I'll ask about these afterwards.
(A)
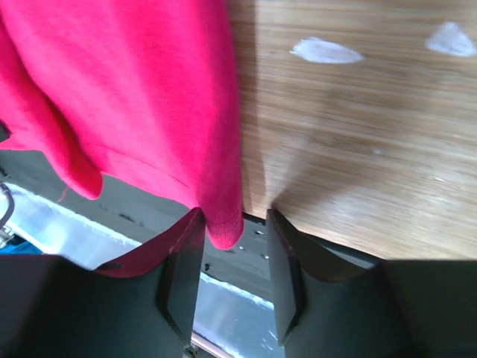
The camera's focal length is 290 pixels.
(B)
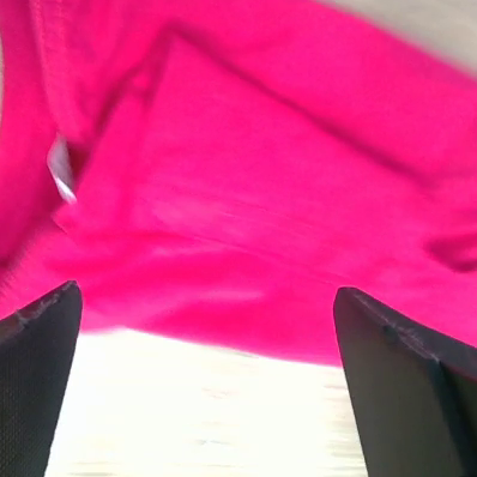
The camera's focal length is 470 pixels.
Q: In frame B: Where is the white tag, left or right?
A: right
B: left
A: B: left
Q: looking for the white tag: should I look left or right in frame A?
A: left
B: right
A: B: right
